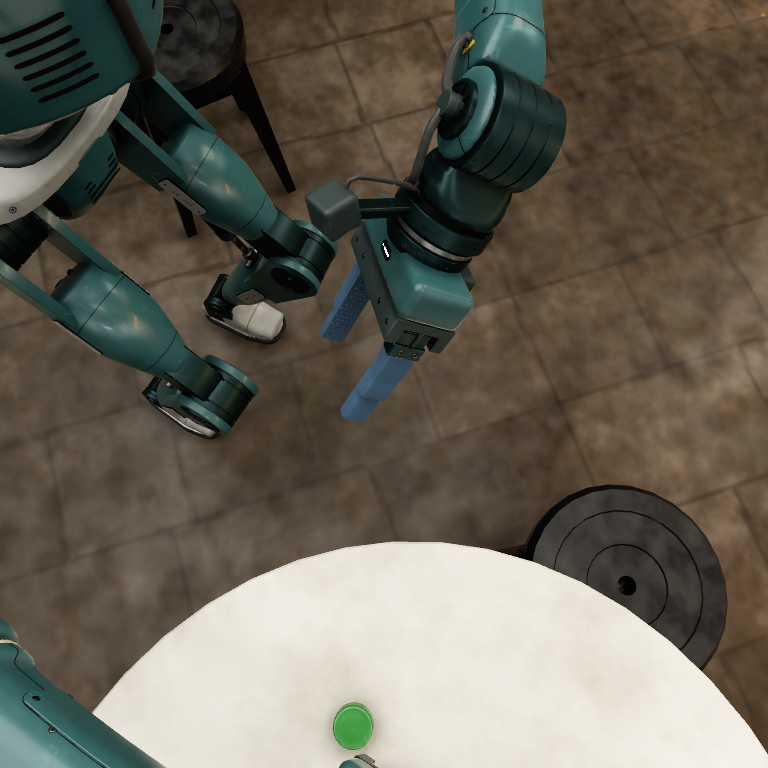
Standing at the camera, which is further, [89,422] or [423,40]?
[423,40]

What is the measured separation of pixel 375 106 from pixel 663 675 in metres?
1.589

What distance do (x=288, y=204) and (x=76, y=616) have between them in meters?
1.082

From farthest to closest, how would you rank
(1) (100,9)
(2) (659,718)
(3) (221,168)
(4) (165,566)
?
(4) (165,566)
(3) (221,168)
(2) (659,718)
(1) (100,9)

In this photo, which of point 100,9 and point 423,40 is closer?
point 100,9

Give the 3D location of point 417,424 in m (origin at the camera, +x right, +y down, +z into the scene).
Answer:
(0.077, 0.093, 1.504)

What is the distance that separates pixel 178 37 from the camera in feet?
4.272

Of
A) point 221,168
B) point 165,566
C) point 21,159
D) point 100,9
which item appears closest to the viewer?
point 100,9

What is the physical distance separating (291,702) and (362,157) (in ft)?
4.712

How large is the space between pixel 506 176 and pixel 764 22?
6.712 ft

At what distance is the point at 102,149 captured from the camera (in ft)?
2.750

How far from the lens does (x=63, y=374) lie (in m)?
1.544

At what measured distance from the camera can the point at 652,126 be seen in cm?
177.6

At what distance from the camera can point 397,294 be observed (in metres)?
0.420

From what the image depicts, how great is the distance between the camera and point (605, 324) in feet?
5.202

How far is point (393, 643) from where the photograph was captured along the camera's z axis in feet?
2.146

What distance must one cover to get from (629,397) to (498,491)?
38.6cm

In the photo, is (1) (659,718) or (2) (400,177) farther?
(2) (400,177)

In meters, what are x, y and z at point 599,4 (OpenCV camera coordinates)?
(0.632, -1.113, 1.918)

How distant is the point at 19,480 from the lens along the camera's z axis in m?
1.463

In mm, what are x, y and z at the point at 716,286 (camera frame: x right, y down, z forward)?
(823, -241, 1619)

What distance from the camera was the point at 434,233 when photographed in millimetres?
405

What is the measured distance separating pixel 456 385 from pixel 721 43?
1.304 meters
